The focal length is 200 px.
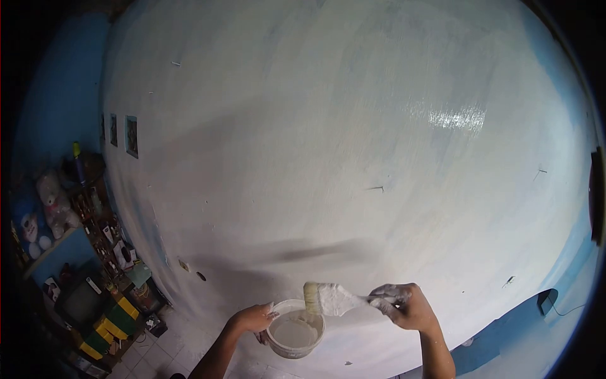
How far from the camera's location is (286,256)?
1.806 ft

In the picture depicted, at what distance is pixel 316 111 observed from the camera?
0.357 m

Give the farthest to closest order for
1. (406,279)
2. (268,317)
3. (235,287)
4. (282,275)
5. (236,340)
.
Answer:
(235,287), (282,275), (406,279), (268,317), (236,340)

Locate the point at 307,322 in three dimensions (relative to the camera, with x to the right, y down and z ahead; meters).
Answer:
(-0.001, 0.376, 0.497)

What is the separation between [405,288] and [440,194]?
0.701ft

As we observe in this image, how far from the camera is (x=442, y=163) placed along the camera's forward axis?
31.7 centimetres

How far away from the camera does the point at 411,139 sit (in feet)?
1.057

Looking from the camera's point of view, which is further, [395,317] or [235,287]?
[235,287]

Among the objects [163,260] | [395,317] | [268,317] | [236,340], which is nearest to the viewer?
[395,317]

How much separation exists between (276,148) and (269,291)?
52.9 cm

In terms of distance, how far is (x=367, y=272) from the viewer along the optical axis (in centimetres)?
48.2

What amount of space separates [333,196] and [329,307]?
231 mm

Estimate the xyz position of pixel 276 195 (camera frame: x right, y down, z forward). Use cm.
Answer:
(-7.5, -0.3, 47.0)

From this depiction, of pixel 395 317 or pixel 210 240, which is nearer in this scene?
pixel 395 317

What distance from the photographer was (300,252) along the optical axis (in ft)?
1.723

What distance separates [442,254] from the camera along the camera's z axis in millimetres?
397

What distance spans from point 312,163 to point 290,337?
0.505m

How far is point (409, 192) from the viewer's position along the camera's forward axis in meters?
0.366

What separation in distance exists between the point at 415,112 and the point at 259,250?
21.71 inches

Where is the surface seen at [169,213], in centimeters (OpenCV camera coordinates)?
(-59.5, 7.3, 68.2)

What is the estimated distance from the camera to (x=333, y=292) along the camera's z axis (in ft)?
1.007

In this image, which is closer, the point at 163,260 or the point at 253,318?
the point at 253,318

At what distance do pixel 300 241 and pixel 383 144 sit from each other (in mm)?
318
